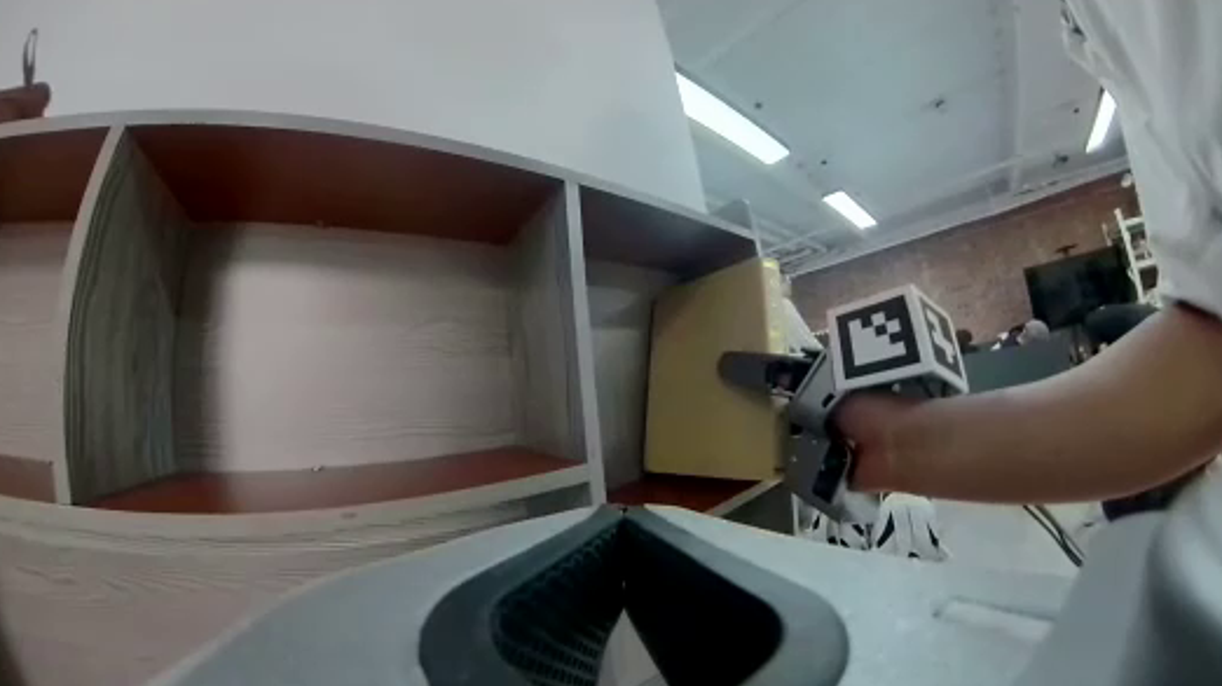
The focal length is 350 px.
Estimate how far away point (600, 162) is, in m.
0.458
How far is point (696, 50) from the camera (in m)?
1.664
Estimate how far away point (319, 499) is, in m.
0.144
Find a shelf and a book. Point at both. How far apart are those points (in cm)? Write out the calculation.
Shelf: pixel (317, 495), depth ≈ 15.3 cm
Book: pixel (712, 373), depth ≈ 36.7 cm
Offset across the image ≈ 27.3 cm
Depth offset = 36.7 - 15.3 = 21.4 cm
Straight-line distance = √(offset across the image² + depth offset²) = √(27.3² + 21.4²) = 34.7 cm
